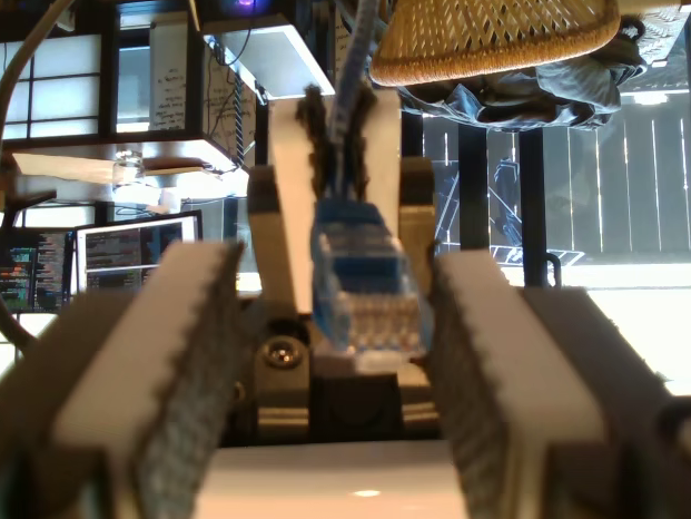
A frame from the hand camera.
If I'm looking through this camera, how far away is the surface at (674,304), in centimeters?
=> Maybe 254.6 cm.
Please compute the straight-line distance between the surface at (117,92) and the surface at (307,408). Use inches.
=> Close to 88.6 in.
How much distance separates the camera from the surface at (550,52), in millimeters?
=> I'd say 1107 mm.
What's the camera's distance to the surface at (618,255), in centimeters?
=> Maybe 256.2 cm.
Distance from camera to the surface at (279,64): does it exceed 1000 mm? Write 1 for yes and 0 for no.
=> 1
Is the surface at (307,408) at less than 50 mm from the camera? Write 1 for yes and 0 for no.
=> 0
